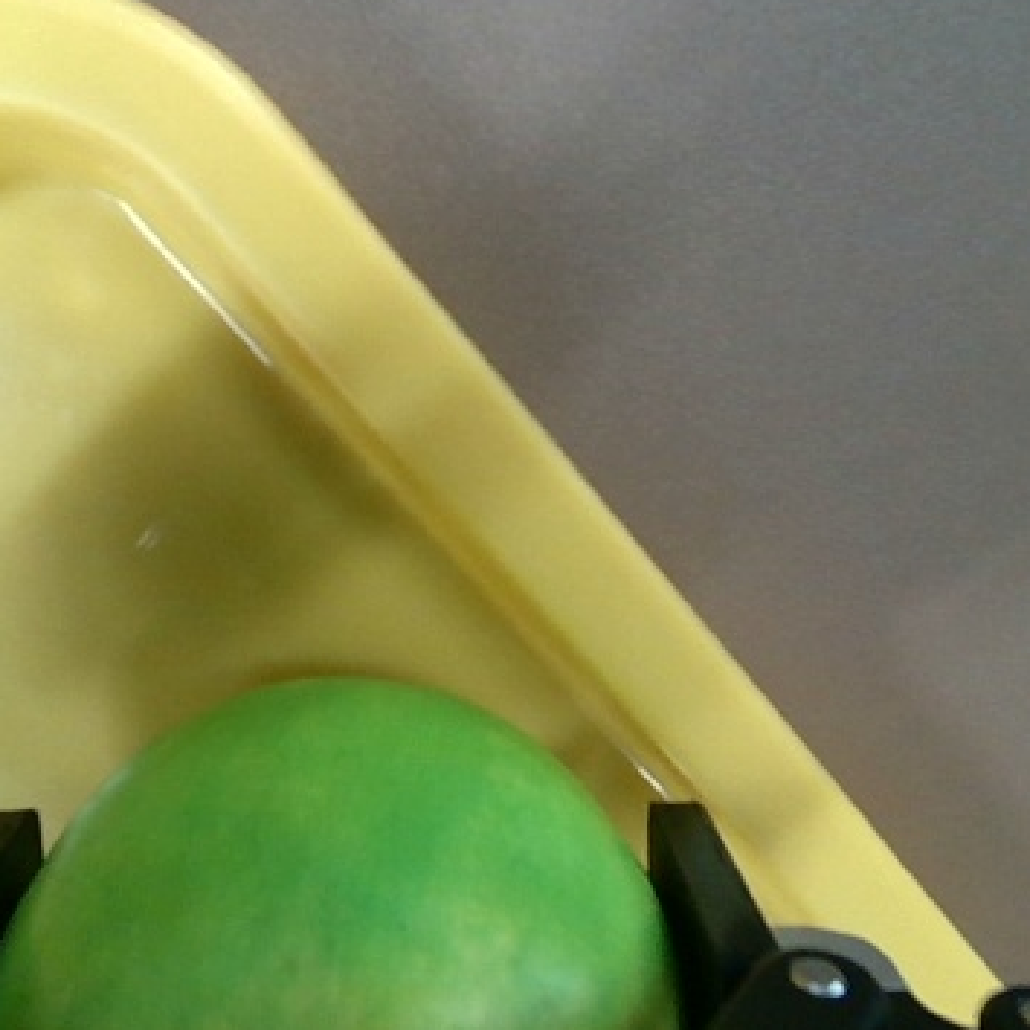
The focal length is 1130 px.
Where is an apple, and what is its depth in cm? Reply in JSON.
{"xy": [343, 897], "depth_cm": 10.6}
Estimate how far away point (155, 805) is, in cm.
12.0
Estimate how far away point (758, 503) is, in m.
0.166
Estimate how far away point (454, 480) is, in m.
0.122
